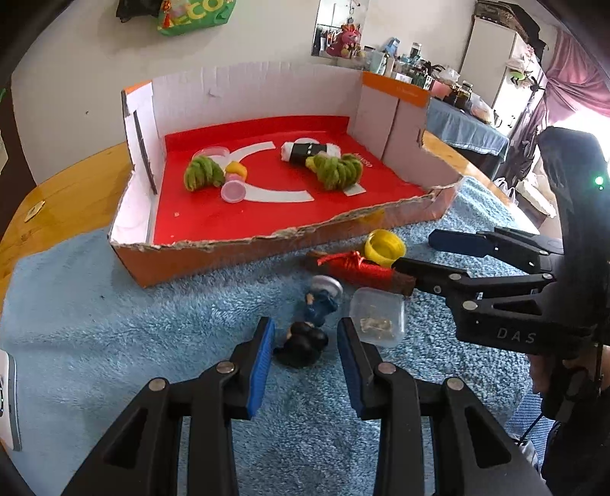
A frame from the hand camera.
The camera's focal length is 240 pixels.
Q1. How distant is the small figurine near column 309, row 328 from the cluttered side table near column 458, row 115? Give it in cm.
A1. ~120.0 centimeters.

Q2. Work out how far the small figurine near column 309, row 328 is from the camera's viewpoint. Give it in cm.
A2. ~11.4 centimeters.

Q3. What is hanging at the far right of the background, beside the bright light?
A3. A pink curtain

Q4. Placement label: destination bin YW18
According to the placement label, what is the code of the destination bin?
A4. The code of the destination bin is YW18.

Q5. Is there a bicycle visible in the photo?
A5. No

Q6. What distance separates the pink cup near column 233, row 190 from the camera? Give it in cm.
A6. ~17.7 centimeters.

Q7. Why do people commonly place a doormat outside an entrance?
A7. People commonly place a doormat outside an entrance so that dirt and moisture can be wiped from shoes before entering.

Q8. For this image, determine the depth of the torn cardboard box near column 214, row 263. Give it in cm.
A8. ~13.6 centimeters.

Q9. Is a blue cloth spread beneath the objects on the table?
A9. Yes, a blue cloth is spread beneath the objects on the table.

